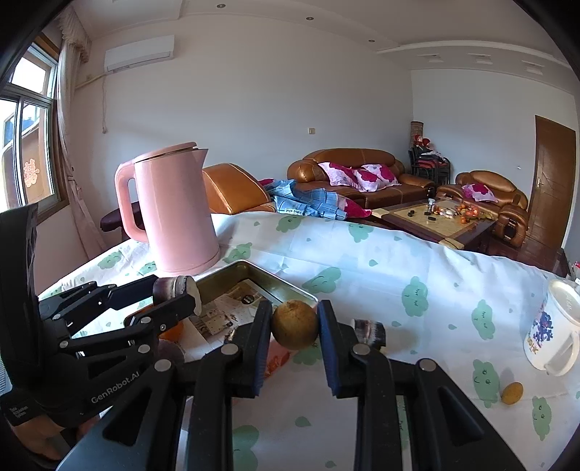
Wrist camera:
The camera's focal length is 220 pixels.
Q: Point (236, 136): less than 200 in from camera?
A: yep
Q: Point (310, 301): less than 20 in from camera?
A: yep
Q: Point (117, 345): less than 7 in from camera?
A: yep
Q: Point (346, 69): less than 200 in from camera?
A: yep
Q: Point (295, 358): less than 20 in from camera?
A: yep
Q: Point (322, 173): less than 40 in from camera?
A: nope
